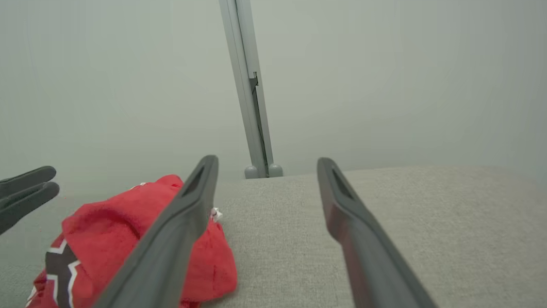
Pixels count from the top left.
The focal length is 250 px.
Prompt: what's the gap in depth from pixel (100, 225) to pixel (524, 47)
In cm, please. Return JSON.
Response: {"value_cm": 36.5}

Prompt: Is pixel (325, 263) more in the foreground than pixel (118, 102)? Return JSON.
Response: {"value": true}

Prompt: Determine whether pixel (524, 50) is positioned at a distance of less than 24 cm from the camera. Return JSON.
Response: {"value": false}

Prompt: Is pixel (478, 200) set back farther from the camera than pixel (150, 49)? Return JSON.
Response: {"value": false}

